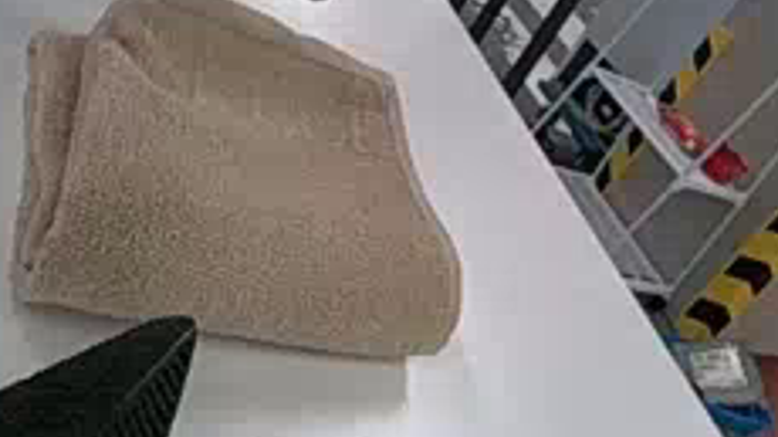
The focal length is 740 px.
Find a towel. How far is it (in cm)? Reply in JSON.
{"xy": [224, 204], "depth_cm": 29.0}
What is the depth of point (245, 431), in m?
0.279
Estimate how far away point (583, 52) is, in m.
2.970
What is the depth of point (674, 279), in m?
2.315
